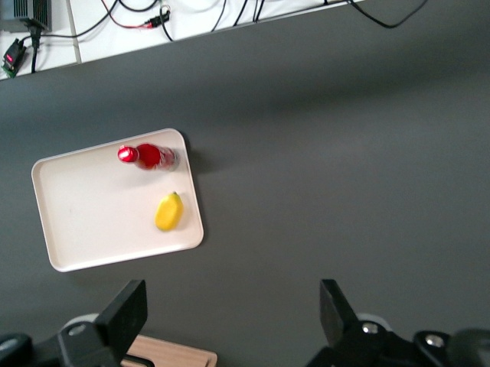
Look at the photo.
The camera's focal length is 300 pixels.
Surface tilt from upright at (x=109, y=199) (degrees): 90
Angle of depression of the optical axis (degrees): 84
